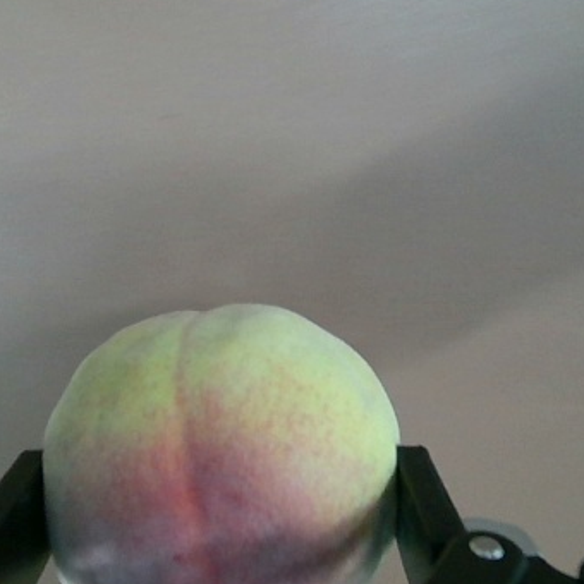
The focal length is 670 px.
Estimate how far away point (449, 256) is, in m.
0.25
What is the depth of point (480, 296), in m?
0.25
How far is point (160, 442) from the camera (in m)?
0.12
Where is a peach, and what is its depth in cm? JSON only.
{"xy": [220, 444], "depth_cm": 12.4}
